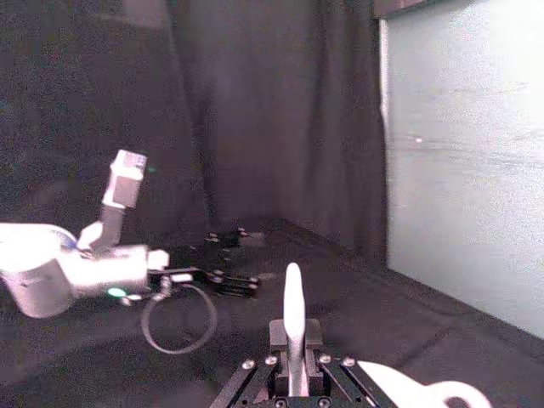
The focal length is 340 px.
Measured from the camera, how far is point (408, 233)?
36.27 inches

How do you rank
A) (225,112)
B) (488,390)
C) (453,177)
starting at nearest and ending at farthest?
(488,390) → (453,177) → (225,112)

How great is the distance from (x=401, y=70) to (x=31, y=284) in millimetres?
857

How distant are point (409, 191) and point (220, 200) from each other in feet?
1.665

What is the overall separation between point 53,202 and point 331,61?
0.755 metres

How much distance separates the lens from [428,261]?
2.893 ft

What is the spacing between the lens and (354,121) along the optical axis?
892mm

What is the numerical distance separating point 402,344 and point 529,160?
0.472 meters

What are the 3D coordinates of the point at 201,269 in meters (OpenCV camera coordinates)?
(-0.086, 0.080, 0.410)

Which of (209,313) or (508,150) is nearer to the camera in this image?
(209,313)

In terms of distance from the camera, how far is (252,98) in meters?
0.855

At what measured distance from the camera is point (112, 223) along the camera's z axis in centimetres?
35.0

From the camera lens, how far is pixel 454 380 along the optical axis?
358 millimetres

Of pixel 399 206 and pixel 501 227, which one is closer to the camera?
pixel 501 227

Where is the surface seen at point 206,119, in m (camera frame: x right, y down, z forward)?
(-0.164, -0.213, 0.838)

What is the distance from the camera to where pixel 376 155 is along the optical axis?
0.897m

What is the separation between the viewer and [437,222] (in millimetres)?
836

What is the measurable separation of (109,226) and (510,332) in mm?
486

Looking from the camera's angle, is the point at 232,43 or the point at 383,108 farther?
the point at 383,108

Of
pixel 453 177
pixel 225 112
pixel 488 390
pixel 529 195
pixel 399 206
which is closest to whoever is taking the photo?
pixel 488 390

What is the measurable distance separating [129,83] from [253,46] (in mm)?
305

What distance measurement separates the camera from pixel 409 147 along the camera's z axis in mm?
858

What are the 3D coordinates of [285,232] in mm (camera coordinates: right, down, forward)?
(33, 68, 821)
